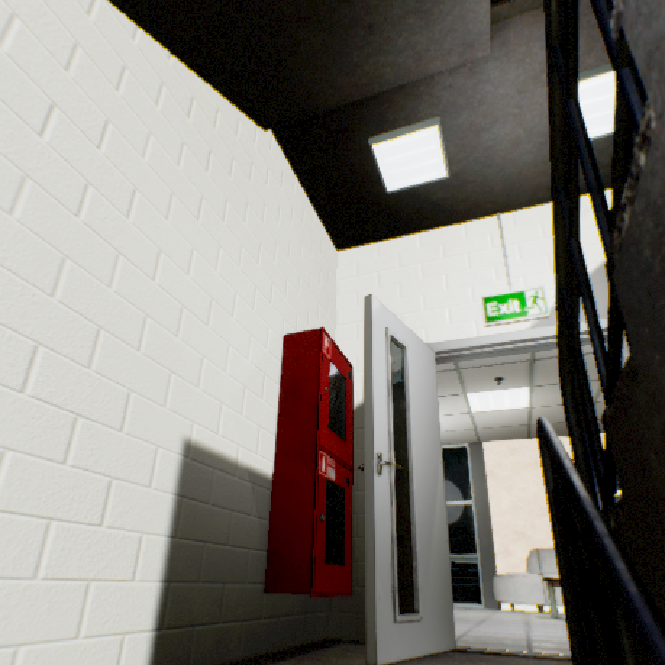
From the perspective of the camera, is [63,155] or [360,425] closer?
[63,155]

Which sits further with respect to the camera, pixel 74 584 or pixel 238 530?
pixel 238 530

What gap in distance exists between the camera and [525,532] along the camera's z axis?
29.3 ft

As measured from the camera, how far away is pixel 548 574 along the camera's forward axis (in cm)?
794

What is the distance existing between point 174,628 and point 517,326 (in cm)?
309

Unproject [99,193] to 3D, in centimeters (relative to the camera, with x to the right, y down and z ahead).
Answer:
(-88, -51, 179)

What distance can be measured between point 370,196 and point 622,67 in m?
3.35

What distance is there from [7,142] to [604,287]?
371 centimetres

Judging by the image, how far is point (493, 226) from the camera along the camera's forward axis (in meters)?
4.19

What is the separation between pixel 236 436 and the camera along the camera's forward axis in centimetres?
239

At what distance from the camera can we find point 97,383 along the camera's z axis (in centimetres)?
160

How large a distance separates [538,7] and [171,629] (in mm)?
3656

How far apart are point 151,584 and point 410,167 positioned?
10.8 ft

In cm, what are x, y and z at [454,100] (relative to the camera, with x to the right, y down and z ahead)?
(81, -153, 332)

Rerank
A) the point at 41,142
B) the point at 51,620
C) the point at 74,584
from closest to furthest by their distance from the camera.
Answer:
the point at 51,620 → the point at 74,584 → the point at 41,142

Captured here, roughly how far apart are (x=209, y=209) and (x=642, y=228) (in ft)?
7.32

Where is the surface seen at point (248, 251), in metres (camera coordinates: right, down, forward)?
(-0.52, -0.48, 2.87)

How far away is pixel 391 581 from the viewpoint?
234cm

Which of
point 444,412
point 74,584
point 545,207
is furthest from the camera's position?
point 444,412

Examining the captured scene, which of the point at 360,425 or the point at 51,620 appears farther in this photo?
the point at 360,425

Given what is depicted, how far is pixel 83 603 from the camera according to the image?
1.37m

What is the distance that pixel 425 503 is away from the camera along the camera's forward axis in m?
2.90

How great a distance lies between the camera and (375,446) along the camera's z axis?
101 inches
